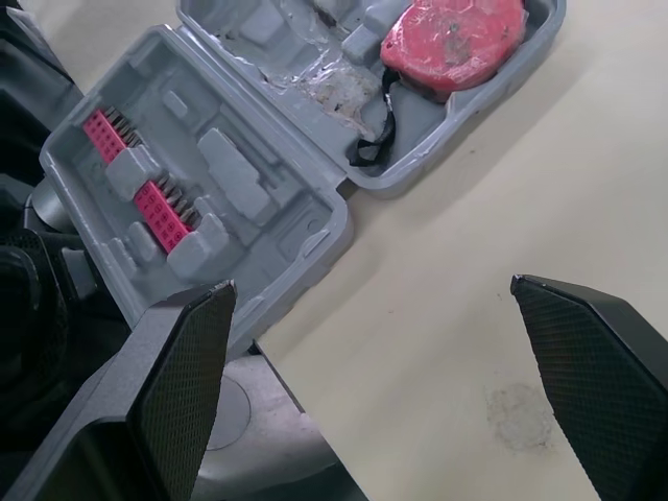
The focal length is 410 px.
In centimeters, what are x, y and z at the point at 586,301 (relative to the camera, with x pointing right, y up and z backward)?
(4.6, -0.9, -7.5)

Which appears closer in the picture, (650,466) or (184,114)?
(650,466)

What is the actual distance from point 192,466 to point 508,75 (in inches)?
7.25

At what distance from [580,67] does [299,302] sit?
0.555 ft

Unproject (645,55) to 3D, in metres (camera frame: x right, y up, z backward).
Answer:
(0.135, 0.085, -0.178)

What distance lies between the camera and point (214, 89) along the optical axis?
239 millimetres

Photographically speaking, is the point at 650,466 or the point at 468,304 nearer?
the point at 650,466

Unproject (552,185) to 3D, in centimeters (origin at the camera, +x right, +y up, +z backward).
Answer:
(9.3, 2.8, -17.6)

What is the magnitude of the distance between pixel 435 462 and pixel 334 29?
0.223 m

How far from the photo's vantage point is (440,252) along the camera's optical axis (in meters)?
0.183

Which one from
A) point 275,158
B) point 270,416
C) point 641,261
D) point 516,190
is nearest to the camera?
point 641,261

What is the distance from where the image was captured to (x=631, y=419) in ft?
0.207

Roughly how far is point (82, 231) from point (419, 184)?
0.191 metres

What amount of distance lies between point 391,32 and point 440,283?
126 millimetres

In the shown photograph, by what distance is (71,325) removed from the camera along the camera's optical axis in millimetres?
253

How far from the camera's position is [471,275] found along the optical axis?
17.6 cm

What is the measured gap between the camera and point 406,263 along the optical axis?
186mm

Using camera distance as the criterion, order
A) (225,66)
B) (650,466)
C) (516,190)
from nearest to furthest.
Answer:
(650,466)
(516,190)
(225,66)

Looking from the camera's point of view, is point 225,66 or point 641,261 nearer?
point 641,261

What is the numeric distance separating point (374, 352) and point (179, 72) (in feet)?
0.692

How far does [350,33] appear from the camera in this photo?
22.4cm

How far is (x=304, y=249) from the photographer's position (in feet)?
0.594

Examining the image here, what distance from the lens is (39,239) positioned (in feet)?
0.833
